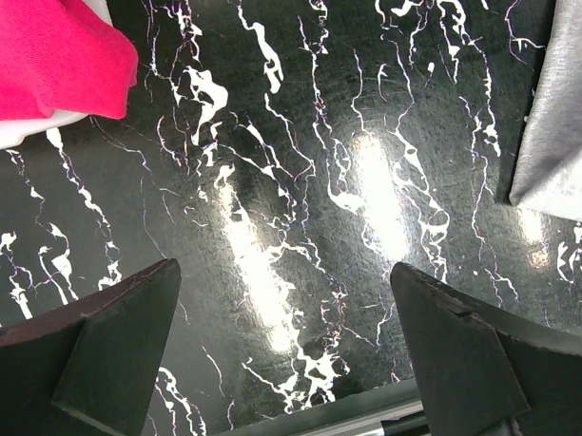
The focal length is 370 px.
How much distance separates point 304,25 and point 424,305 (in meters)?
0.241

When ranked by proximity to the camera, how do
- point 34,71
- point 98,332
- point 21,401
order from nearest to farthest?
point 21,401
point 98,332
point 34,71

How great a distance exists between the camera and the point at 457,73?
0.290 m

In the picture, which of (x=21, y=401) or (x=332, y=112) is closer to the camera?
(x=21, y=401)

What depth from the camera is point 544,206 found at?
31.1cm

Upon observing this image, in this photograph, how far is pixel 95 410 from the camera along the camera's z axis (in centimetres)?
8.5

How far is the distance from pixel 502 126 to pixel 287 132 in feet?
0.569

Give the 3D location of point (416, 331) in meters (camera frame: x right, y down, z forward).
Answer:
(0.042, 0.038, 0.124)

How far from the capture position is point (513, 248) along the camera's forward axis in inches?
12.46

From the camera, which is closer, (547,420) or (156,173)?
(547,420)

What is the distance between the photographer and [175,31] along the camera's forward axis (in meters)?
0.279

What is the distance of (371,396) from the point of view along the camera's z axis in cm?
34.3

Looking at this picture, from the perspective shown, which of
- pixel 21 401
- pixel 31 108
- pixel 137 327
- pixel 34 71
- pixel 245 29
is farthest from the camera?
pixel 245 29

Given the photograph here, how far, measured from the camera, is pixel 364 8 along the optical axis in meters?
0.280

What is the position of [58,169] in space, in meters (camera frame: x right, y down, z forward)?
(-0.186, -0.039, 0.294)

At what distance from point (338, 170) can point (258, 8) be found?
0.136 m

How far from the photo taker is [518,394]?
2.71 inches

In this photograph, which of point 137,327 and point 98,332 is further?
point 137,327

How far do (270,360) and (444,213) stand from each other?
0.198 m

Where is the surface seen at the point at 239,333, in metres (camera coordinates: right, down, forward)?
(-0.046, 0.102, 0.324)

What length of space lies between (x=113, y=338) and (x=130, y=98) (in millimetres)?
242

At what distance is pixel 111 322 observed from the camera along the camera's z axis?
9.3 centimetres

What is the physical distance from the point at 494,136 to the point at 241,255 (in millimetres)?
228
